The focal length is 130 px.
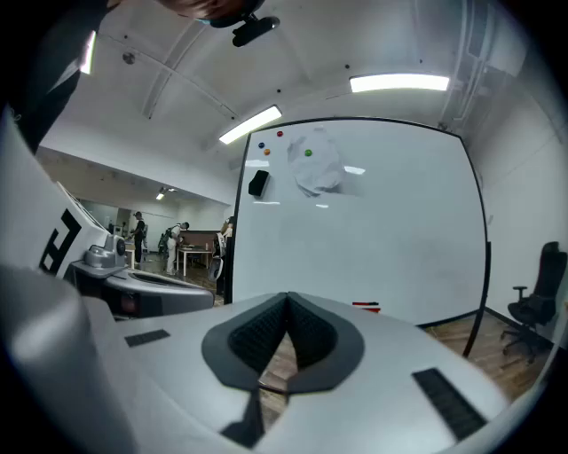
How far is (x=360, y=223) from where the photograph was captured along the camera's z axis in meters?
0.439

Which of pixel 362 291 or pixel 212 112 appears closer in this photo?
pixel 362 291

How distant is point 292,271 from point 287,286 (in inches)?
2.44

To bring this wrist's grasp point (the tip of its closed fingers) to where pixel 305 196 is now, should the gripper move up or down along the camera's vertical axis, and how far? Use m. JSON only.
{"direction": "up", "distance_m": 0.169}

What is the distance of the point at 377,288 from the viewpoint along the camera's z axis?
15.23 inches

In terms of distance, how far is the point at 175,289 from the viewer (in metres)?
0.098

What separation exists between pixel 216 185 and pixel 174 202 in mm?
2237

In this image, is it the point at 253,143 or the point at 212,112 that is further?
the point at 212,112

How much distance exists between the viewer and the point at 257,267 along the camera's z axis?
0.519 m

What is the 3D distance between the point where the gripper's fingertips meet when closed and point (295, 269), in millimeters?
389

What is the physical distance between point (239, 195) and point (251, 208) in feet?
0.334

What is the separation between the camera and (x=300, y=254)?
483 mm

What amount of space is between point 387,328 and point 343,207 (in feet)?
1.523

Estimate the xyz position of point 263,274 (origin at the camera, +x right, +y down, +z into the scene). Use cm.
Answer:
(-9.2, 19.2, 50.9)

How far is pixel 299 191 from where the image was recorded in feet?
1.708

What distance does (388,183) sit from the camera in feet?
1.399

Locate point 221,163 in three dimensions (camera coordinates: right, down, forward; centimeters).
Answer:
(-174.1, -168.1, 320.6)

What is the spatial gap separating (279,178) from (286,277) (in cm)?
40.3

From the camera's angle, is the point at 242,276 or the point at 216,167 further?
the point at 216,167

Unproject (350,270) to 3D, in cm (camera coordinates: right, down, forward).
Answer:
(22.0, 15.5, 42.5)

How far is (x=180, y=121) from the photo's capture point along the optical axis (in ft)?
6.025

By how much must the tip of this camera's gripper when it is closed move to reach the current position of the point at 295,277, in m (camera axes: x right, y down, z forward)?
(0.043, 0.135, 0.367)

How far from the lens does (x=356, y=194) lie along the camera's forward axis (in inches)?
18.00

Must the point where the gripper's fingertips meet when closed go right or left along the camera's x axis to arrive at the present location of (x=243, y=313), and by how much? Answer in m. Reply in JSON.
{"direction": "left", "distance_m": 0.018}

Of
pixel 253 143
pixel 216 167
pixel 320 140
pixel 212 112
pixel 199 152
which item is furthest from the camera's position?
pixel 216 167

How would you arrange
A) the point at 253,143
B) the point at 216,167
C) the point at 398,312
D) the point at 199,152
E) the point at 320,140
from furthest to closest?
the point at 216,167
the point at 199,152
the point at 253,143
the point at 320,140
the point at 398,312

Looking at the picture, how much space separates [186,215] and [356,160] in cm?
529.8
